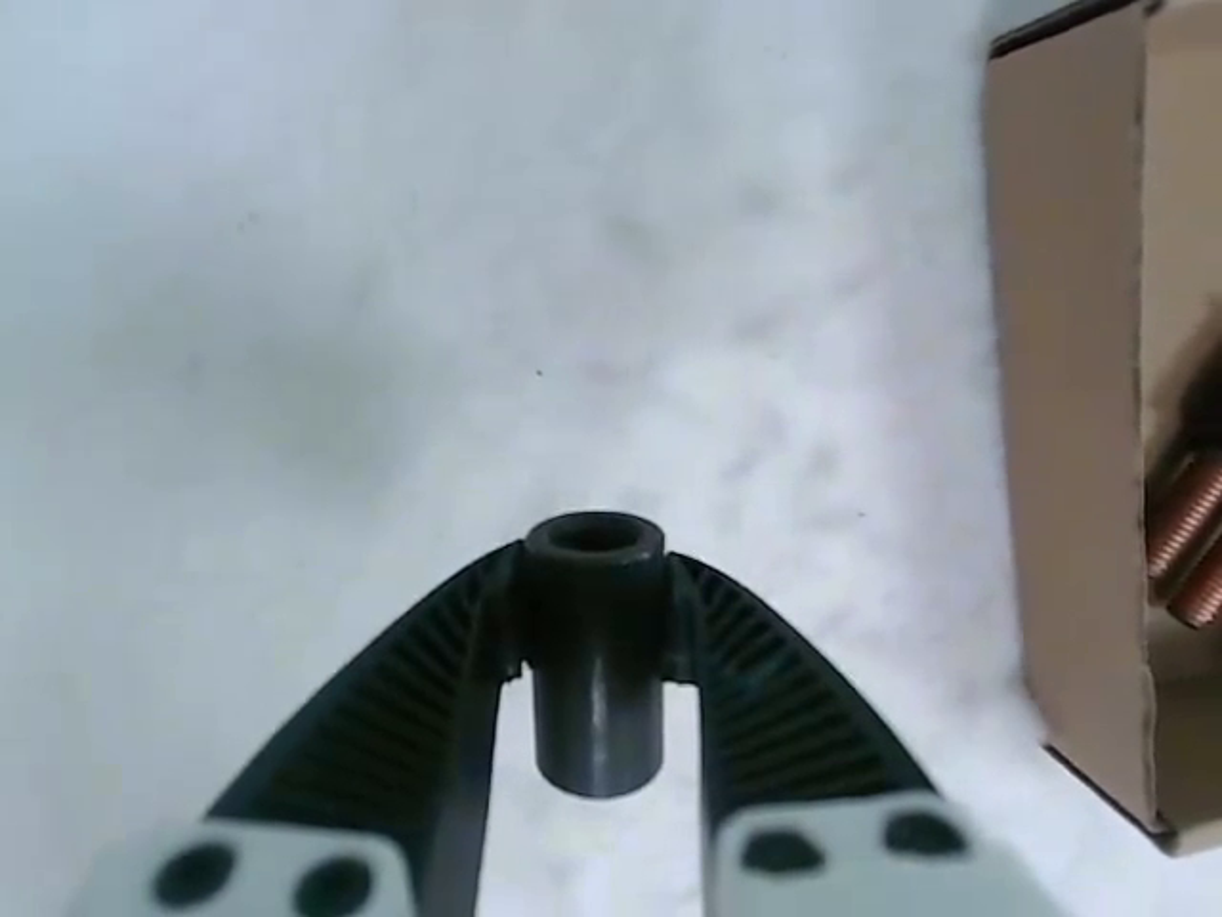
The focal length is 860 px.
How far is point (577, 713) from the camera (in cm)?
12.4
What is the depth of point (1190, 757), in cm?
18.3
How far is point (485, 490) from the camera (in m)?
0.17
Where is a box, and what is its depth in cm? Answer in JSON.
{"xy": [1072, 381], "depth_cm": 16.2}
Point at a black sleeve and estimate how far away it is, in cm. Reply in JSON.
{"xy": [596, 667], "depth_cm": 12.1}
